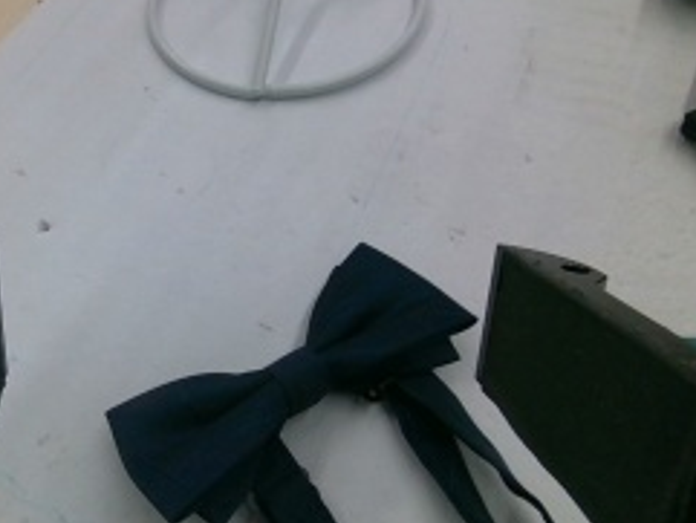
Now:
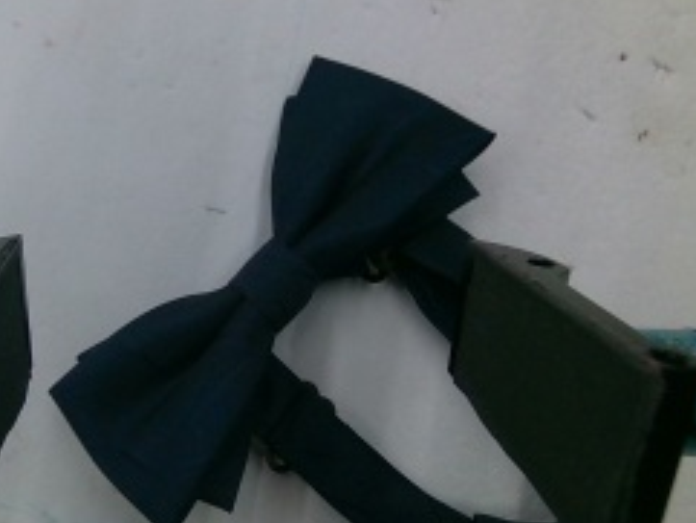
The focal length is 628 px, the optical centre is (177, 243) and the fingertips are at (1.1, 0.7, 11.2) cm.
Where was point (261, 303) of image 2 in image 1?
[285, 383]
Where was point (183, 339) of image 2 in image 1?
[218, 397]
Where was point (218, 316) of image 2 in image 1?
[249, 387]
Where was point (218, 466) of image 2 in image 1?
[223, 485]
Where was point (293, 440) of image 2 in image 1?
[281, 504]
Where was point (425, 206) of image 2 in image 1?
[419, 354]
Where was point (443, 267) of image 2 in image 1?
[425, 398]
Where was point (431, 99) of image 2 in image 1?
[437, 289]
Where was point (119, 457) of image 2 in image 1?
[149, 470]
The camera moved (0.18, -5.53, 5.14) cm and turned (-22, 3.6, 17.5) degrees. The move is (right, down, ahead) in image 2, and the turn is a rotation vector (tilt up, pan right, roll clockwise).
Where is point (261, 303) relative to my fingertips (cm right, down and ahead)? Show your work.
Same point in image 1: (285, 383)
Lens distortion: small
Corrected for the turn = (285, 383) rotated by (22, -3.6, -17.5) degrees = (245, 109)
Parallax in y = 109 - 303 = -194 px
Pixels from centre = 109 - 243 = -134 px
Depth = (focal length × move down - pixels from centre × move ahead) / parallax = (628 × (-5.53) - (-134) × 5.14) / (-194) = (-3472.84 - (-688.76)) / (-194) = -2784.08 / (-194) = 14.4 cm
Right of the camera = (x - centre x) × depth / focal length = (261 - 177) × 14.4 / 628 = 1.9 cm
Down from the camera = (y - centre y) × depth / focal length = (303 - 243) × 14.4 / 628 = 1.4 cm
Offset = (right, down, depth) - fingertips = (1.9, 1.4, 14.4) - (1.1, 0.7, 11.2) = (0.8, 0.7, 3.2) cm
Between the fingers? no
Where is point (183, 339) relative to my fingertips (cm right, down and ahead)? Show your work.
Same point in image 1: (218, 397)
Lens distortion: small
Corrected for the turn = (218, 397) rotated by (22, -3.6, -17.5) degrees = (185, 143)
Parallax in y = 143 - 339 = -196 px
Pixels from centre = 143 - 243 = -100 px
Depth = (focal length × move down - pixels from centre × move ahead) / parallax = (628 × (-5.53) - (-100) × 5.14) / (-196) = (-3472.84 - (-514)) / (-196) = -2958.84 / (-196) = 15.1 cm
Right of the camera = (x - centre x) × depth / focal length = (183 - 177) × 15.1 / 628 = 0.1 cm
Down from the camera = (y - centre y) × depth / focal length = (339 - 243) × 15.1 / 628 = 2.3 cm
Offset = (right, down, depth) - fingertips = (0.1, 2.3, 15.1) - (1.1, 0.7, 11.2) = (-1.0, 1.6, 3.9) cm
Between the fingers? no
